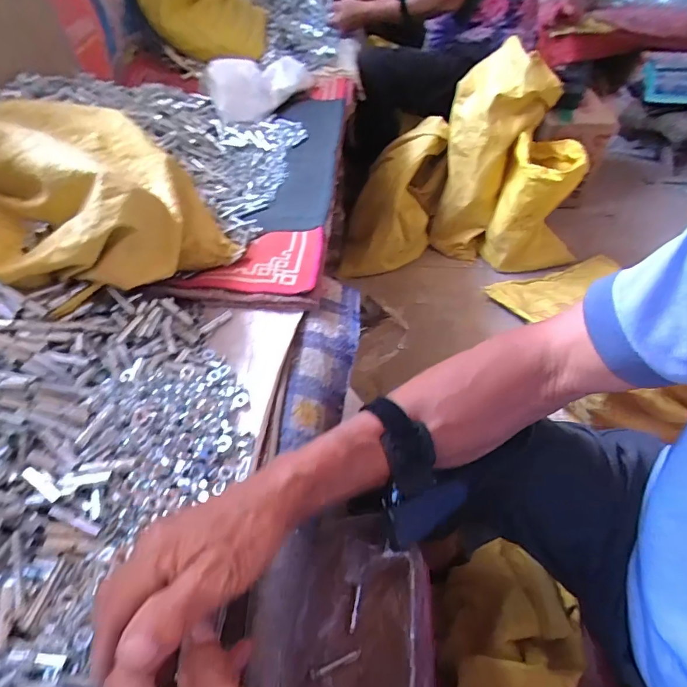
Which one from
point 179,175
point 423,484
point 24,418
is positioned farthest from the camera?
point 179,175

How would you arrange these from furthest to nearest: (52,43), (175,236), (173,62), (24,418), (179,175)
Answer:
1. (173,62)
2. (52,43)
3. (179,175)
4. (175,236)
5. (24,418)

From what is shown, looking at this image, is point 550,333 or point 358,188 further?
point 358,188

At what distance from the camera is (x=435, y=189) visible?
4.303ft

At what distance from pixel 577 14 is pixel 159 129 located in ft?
5.719

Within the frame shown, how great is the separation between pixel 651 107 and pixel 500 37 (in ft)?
2.316

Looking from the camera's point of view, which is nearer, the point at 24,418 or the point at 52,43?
the point at 24,418

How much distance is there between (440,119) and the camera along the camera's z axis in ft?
3.755

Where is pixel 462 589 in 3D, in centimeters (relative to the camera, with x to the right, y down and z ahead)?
(18.9, 38.9, 68.6)

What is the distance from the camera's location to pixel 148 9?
1101 mm

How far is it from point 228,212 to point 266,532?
54.0cm

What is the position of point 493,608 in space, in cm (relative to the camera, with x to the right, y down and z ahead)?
(21.0, 37.0, 60.6)

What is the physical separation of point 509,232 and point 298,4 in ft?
3.555

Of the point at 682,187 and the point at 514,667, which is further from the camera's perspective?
the point at 682,187

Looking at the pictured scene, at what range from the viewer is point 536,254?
1279 mm

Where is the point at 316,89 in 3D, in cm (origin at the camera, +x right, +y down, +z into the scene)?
(-6.1, -57.4, 98.1)

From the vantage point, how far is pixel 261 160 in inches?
30.70

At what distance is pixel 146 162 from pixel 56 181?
0.123 metres

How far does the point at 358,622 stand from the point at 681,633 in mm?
300

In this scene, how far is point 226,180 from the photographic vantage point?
734mm

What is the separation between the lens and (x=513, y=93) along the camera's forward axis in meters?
1.023

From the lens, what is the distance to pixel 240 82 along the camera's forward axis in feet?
2.951

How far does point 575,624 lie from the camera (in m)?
0.642
